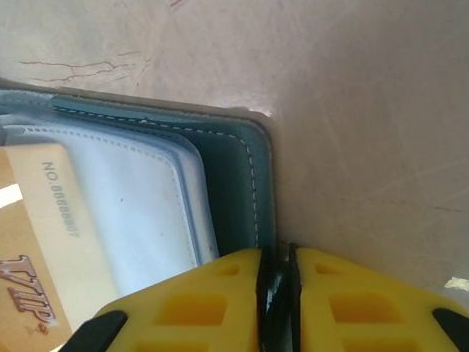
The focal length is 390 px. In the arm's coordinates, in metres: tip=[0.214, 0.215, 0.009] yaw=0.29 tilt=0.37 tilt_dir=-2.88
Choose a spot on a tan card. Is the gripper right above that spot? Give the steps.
Tan card: at (20, 249)
Where the gripper would land: (277, 268)
Gap right in the picture ≈ -0.075 m
Gap up in the picture ≈ -0.009 m (measured in the arm's xy plane; from this camera angle, the point appears above the landing spot)
Picture right, in the arm's axes = (cos(yaw), sin(yaw)) = (cos(0.29), sin(0.29)) = (0.958, 0.286)
Picture up, in the arm's axes = (-sin(yaw), cos(yaw)) = (-0.286, 0.958)
Move = gap right * picture right + gap up * picture up = -0.075 * (0.958, 0.286) + (-0.009) * (-0.286, 0.958) = (-0.069, -0.030) m
Target = tip + move = (0.214, 0.215) + (-0.069, -0.030) = (0.145, 0.185) m
Length of the move = sqrt((-0.069)^2 + (-0.030)^2) = 0.075 m
Lined up (within 0.02 m)? 0.075 >= 0.02, so no
